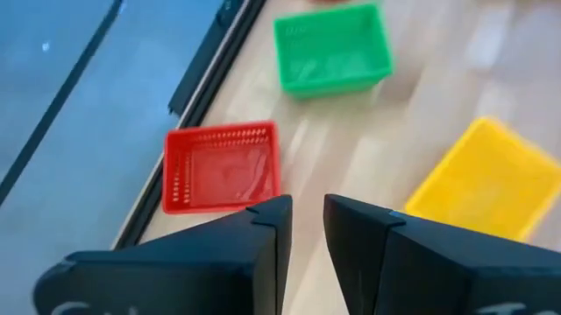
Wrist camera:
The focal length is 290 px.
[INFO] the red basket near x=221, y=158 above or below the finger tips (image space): above
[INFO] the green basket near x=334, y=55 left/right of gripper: right
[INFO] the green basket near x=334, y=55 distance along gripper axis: 39.5cm
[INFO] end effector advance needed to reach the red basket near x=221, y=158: 31.4cm
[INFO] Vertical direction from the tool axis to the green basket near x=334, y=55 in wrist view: up
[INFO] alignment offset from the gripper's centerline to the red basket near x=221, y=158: left: 10.6cm; down: 9.2cm
